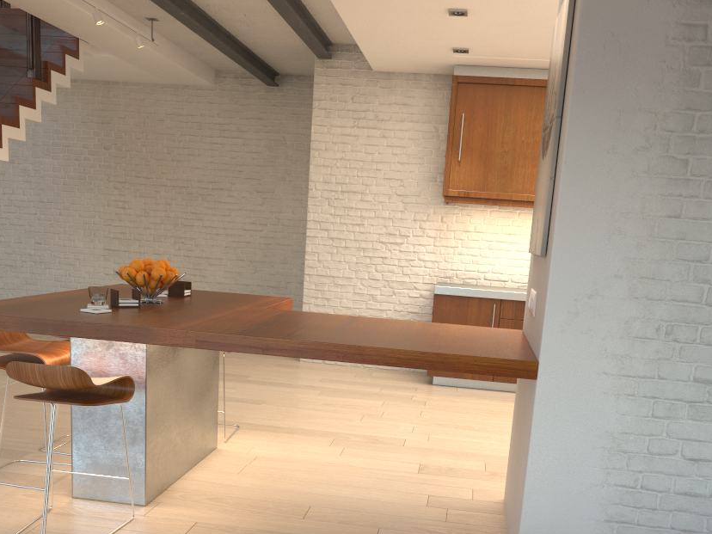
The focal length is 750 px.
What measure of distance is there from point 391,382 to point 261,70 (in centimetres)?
382

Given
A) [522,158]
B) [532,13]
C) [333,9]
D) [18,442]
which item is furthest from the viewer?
[522,158]

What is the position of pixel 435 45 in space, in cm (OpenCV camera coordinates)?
(63, -171, 620)

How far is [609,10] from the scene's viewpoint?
2.76 m

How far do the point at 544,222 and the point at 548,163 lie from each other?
26 centimetres

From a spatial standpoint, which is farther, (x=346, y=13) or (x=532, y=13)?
(x=346, y=13)

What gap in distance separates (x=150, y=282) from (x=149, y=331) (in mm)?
845

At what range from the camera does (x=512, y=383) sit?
22.1 ft

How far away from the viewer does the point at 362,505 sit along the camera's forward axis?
366 cm

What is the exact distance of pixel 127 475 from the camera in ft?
11.4

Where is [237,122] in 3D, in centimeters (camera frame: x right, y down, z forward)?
(-138, -165, 919)

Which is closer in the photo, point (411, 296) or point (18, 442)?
point (18, 442)

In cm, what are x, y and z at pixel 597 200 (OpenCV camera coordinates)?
(88, -24, 279)

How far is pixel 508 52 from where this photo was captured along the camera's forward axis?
626 cm

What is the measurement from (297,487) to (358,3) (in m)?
3.20

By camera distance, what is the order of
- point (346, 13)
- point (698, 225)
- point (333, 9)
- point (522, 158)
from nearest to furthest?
point (698, 225)
point (346, 13)
point (333, 9)
point (522, 158)

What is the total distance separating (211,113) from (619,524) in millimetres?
7504

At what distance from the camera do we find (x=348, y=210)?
7454 mm

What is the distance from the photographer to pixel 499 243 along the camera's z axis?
23.8 feet

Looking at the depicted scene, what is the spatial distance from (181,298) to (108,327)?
3.67ft

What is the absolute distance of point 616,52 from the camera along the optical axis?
2.76 meters

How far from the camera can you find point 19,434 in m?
4.51

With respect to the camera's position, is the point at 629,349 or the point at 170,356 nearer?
the point at 629,349
